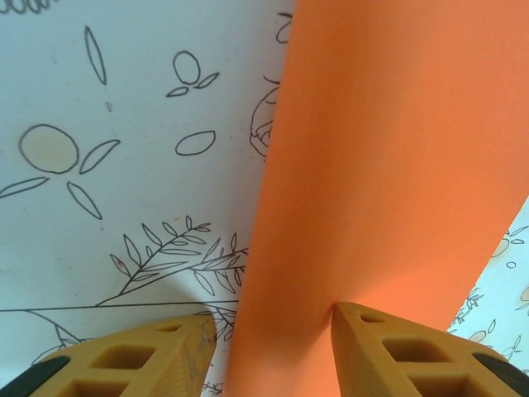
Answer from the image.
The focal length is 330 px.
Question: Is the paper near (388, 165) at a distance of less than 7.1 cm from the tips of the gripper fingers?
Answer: yep

